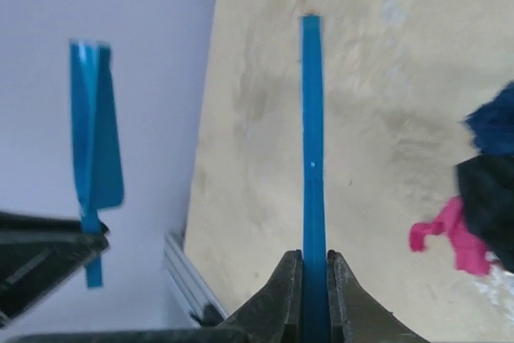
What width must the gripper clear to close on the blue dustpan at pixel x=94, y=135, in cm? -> 2.6 cm
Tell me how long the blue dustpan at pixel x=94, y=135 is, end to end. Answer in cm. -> 10.0 cm
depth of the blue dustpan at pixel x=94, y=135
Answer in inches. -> 9.5 in
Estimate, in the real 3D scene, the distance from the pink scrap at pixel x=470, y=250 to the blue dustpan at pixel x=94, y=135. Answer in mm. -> 242 mm
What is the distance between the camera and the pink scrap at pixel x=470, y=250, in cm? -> 26.6 cm
